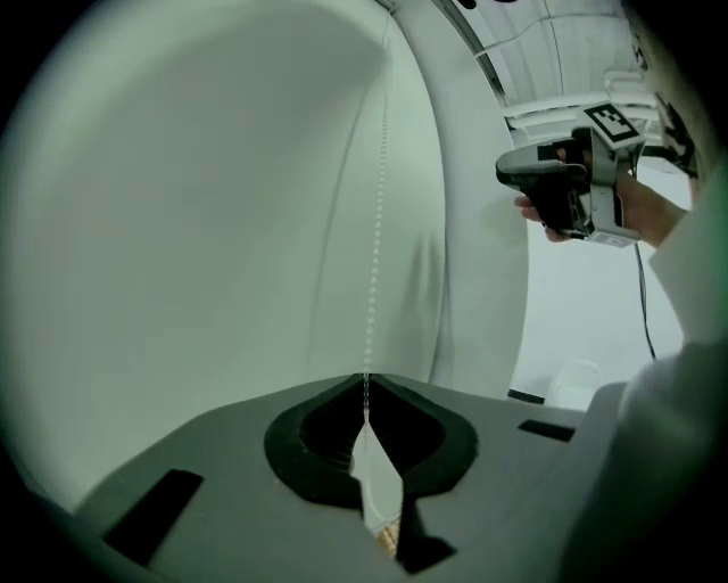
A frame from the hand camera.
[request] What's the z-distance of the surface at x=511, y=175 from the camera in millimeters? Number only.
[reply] 147
